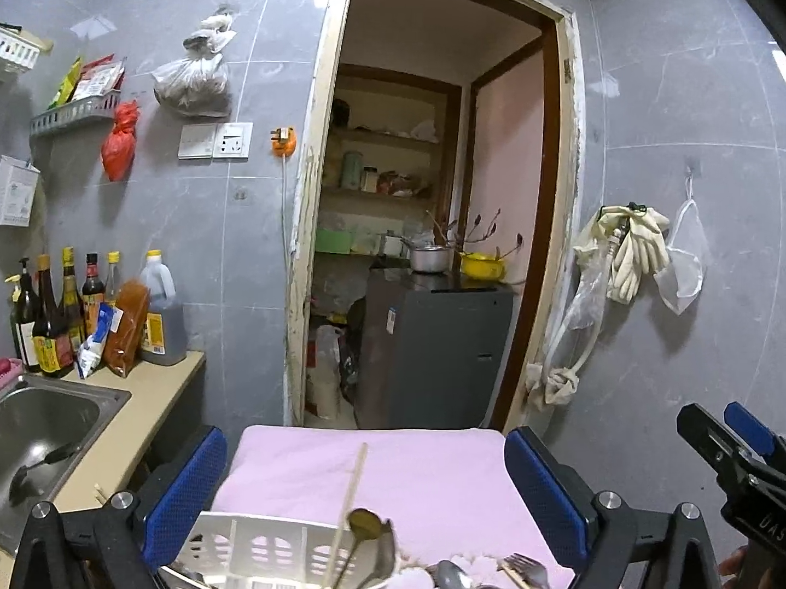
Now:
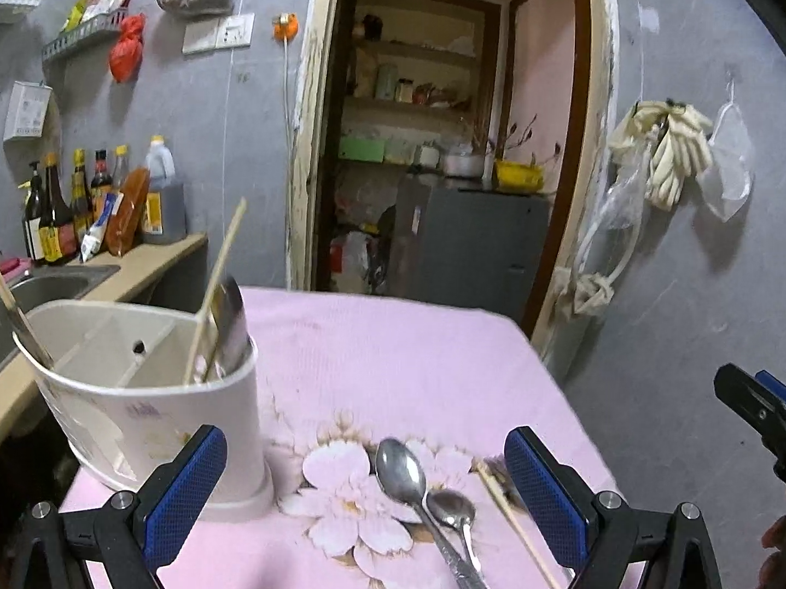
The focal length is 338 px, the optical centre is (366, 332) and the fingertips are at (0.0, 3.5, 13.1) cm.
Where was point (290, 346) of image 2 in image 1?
[341, 492]
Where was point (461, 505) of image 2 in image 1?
out of view
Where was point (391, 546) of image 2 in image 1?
out of view
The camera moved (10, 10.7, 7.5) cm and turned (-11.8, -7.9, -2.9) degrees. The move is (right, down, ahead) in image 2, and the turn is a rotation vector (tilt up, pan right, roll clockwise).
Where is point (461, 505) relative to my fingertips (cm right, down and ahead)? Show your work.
Match in image 1: out of view, so can't triangulate
Depth by eye ≈ 22.4 cm
Right of the camera ≈ 7.2 cm
Down from the camera ≈ 13.1 cm
From the fingertips = (right, down, depth) - fingertips = (7.2, 13.1, 22.4) - (0.0, 3.5, 13.1) = (7.2, 9.6, 9.3) cm
Would the fingertips close on that exact spot? no
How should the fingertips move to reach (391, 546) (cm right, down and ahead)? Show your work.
Match in image 1: out of view, so can't triangulate
Depth by eye ≈ 19.1 cm
Right of the camera ≈ 1.7 cm
Down from the camera ≈ 14.2 cm
From the fingertips = (right, down, depth) - fingertips = (1.7, 14.2, 19.1) - (0.0, 3.5, 13.1) = (1.7, 10.7, 6.0) cm
Would the fingertips close on that exact spot? no
